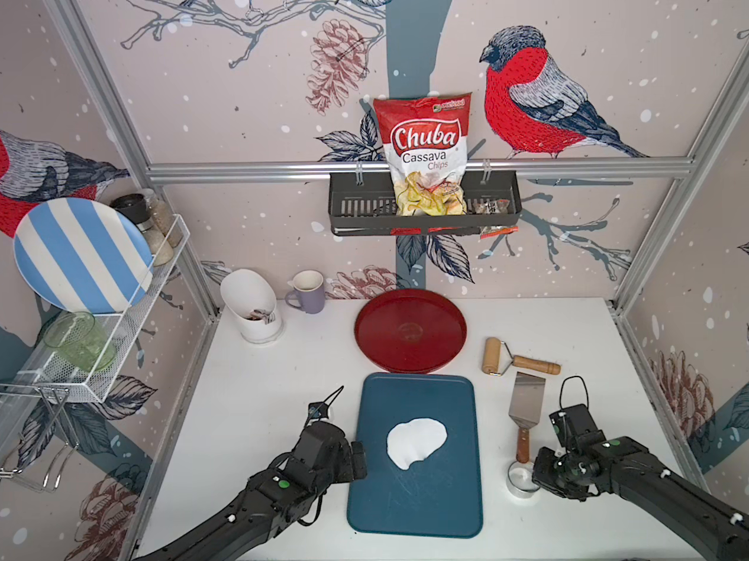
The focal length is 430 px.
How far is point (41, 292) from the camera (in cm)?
68.8
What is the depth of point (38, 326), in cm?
70.8
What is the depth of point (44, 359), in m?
0.66
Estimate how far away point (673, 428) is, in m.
1.04
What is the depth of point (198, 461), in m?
0.95
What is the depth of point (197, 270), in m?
1.16
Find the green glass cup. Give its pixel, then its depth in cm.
(77, 336), 71.9 cm
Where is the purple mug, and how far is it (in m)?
(307, 294), 1.164 m
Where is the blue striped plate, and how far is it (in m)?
(82, 256), 0.741 m
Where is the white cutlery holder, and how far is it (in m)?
(250, 294), 1.099 m
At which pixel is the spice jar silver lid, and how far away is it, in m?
(162, 217), 0.869 m
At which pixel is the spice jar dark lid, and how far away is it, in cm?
(137, 208), 80.2 cm
